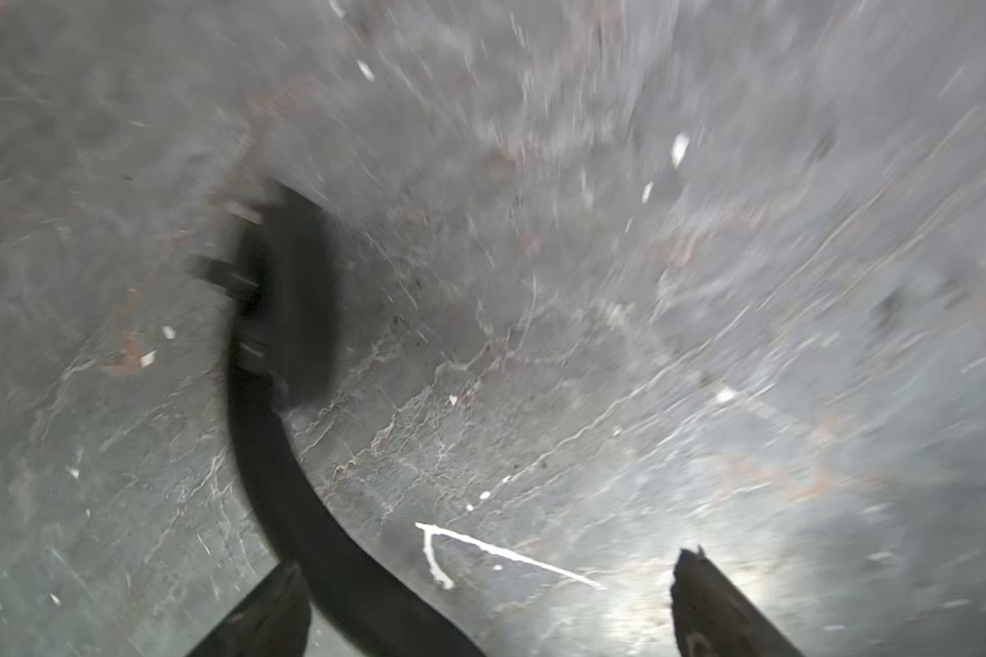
### From the jaws, how far left or right is the strap at pixel [279, 449] (centimeters)? Just the number. Positive means right.
-7.9

### How much more forward travel do the fingers need to be level with the strap at pixel [279, 449] (centimeters)? Just the number.
8.1

